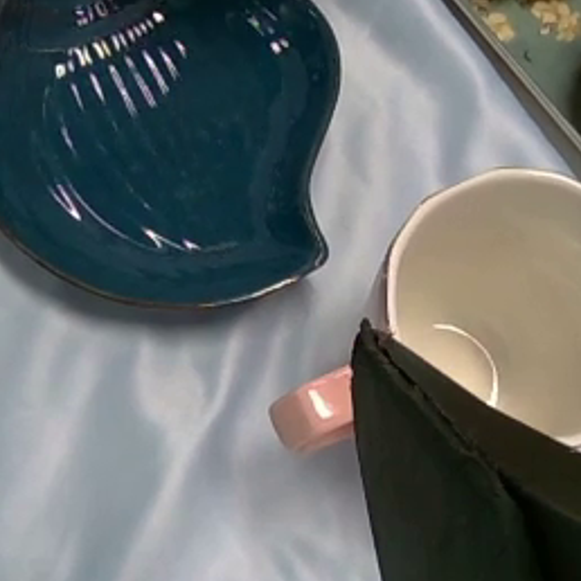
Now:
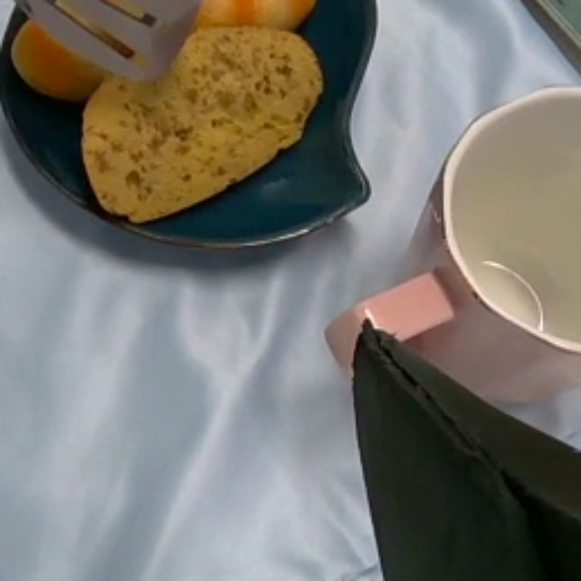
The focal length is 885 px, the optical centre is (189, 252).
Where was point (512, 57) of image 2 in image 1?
[477, 114]
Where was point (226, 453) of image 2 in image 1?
[177, 515]
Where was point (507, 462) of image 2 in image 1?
on the gripper
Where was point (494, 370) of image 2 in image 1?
hidden
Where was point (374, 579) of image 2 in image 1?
out of view
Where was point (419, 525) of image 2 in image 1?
on the gripper
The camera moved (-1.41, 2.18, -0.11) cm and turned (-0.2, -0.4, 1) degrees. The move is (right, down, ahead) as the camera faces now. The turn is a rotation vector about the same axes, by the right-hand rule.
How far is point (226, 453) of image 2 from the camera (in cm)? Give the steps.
In image 1: (177, 515)
Lens distortion: small
With the camera's turn undone = (177, 515) rotated by (0.2, 0.4, -1) degrees = (188, 512)
Parallax in y = 512 − 453 = 59 px
Pixels from centre = 512 − 252 = 260 px
Depth = (focal length × move down − pixels from centre × move ahead) / parallax = (885 × 2.18 − 260 × (-0.11)) / 59 = (1929.3 − (-28.6)) / 59 = 1957.9 / 59 = 33.2 cm
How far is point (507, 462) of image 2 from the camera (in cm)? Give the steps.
In image 1: it moves with the camera, so can't triangulate
Depth by eye ≈ 9.0 cm
